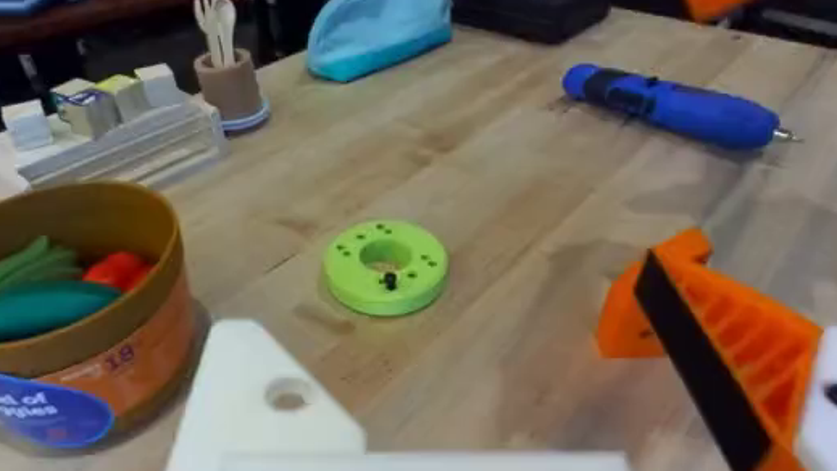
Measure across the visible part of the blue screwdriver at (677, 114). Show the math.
Physical span ≈ 4.3 cm
Edge pixels: (673, 130), (686, 86)
Span in pixels = √((686 − 673)² + (130 − 86)²) = 46 px
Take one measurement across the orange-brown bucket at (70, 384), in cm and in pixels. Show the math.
Physical span ≈ 15.3 cm
Edge pixels: (8, 200), (113, 432)
Span in pixels = √((113 − 8)² + (432 − 200)²) = 255 px
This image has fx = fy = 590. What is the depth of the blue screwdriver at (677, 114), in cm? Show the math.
Distance from the camera = focal length × physical span ÷ span in pixels = 590 × 4.3 ÷ 46 = 55.2 cm
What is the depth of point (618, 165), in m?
0.542
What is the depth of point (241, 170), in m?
0.557
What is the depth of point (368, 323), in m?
0.396
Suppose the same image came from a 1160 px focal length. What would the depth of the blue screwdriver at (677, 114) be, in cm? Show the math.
Distance from the camera = focal length × physical span ÷ span in pixels = 1160 × 4.3 ÷ 46 = 108.4 cm
